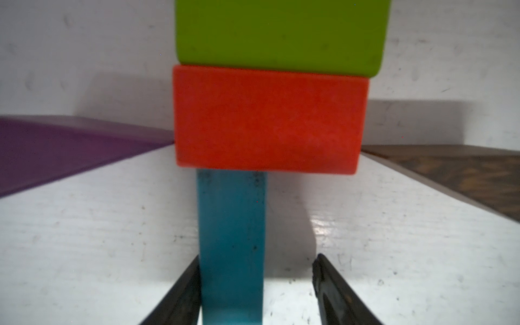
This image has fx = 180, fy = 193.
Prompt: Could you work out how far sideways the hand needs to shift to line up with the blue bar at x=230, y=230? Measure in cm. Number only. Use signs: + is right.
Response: -1.2

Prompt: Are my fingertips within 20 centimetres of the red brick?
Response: yes

